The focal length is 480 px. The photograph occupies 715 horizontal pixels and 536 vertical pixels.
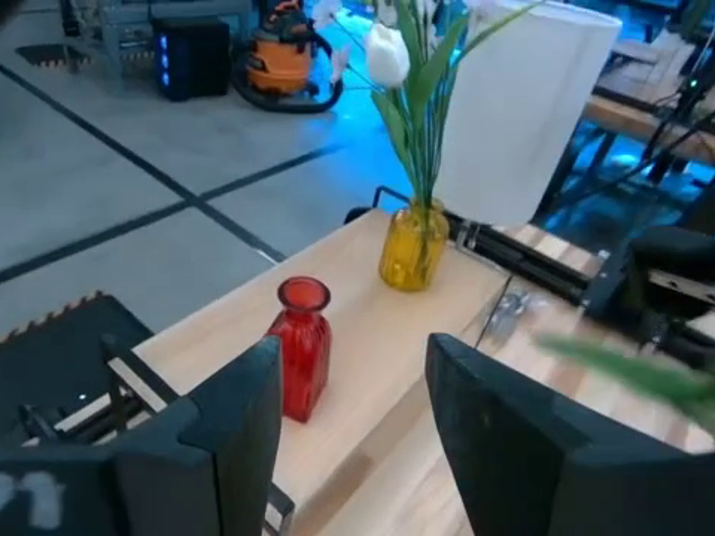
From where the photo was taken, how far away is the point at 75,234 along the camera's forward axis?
2.016 metres

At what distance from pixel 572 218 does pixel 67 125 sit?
2.962 meters

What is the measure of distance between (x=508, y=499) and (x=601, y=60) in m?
0.595

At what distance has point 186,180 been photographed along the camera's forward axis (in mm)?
2518

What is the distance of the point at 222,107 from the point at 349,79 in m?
1.250

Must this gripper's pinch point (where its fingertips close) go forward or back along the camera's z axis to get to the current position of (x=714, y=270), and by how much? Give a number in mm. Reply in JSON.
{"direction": "forward", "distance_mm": 168}

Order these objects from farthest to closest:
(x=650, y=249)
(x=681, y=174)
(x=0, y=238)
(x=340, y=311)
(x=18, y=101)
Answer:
(x=681, y=174) > (x=18, y=101) > (x=0, y=238) > (x=340, y=311) > (x=650, y=249)

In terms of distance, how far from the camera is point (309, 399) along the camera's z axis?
374 millimetres

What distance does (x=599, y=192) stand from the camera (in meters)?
2.979

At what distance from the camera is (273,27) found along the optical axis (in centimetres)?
350.9

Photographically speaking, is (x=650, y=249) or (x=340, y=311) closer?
(x=650, y=249)

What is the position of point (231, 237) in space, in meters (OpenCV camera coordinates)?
(-0.592, -0.143, 2.218)

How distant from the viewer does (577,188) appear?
2929mm

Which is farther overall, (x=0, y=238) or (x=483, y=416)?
(x=0, y=238)

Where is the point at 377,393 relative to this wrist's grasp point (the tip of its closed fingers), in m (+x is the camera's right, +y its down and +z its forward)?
(0.016, 0.088, 0.307)

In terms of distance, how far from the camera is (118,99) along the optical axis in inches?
124.26

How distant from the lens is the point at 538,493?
0.066 metres

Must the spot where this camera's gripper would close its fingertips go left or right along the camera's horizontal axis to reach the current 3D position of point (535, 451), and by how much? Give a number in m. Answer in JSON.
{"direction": "right", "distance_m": 0.023}

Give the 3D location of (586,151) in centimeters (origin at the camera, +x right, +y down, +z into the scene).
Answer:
(137.4, -70.7, 303.9)

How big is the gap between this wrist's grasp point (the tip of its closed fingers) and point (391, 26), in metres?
0.346

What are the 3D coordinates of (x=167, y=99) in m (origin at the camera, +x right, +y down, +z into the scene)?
(-1.347, -1.198, 3.312)

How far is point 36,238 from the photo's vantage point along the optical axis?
1940 millimetres

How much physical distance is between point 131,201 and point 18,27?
295.2 centimetres

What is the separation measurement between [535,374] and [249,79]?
344.8 cm

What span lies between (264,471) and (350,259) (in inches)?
19.07

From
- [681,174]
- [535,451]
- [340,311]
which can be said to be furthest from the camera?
[681,174]
